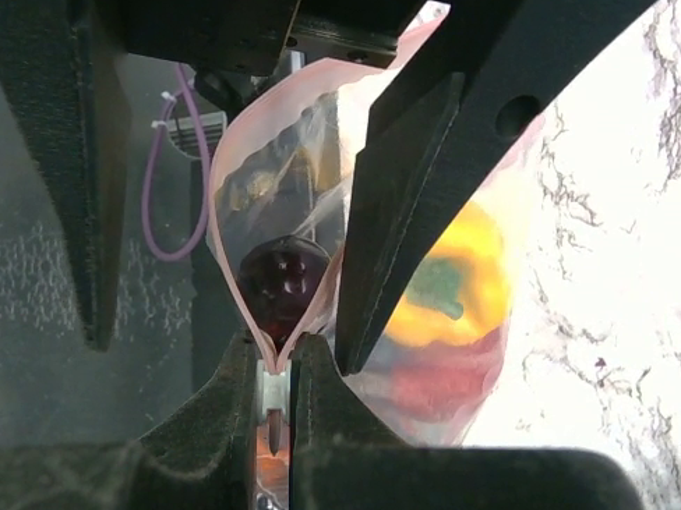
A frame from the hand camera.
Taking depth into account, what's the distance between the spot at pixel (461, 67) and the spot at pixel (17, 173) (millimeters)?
651 mm.
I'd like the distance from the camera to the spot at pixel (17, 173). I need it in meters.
0.613 m.
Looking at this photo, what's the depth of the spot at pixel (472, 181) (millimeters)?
113 mm.
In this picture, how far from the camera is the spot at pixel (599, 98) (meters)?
0.528 m.
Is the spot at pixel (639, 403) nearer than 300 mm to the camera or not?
No.
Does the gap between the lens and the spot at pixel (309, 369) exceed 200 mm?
No.
